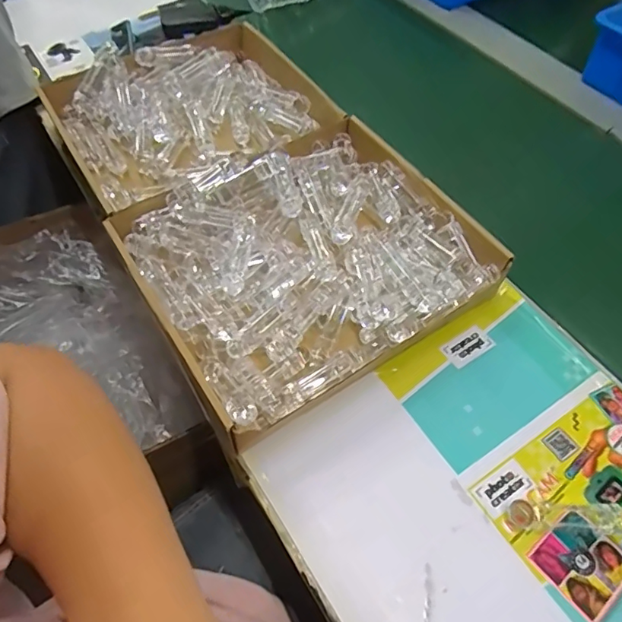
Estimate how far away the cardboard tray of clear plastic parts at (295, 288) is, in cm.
51.9
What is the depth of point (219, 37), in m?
0.61
